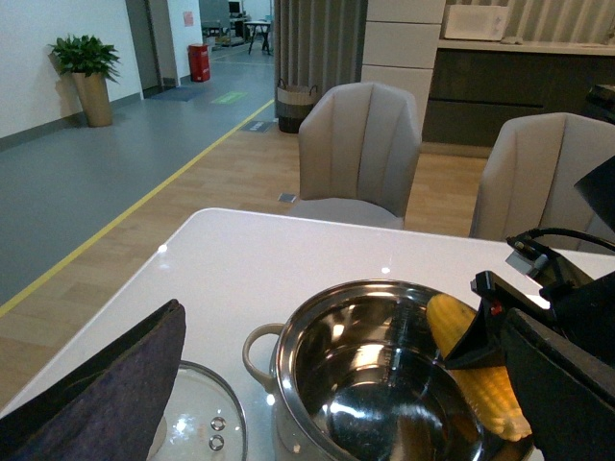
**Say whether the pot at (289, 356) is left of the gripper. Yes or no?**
yes

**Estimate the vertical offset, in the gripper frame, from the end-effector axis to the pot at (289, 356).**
down: 21.1 cm

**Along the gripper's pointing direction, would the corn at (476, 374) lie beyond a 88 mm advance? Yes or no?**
yes

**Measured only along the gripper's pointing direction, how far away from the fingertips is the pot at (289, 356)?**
18.0 cm

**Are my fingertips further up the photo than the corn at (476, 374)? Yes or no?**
yes

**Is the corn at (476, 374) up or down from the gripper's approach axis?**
down

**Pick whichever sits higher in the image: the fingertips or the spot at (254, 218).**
the spot at (254, 218)

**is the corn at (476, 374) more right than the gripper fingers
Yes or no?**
yes

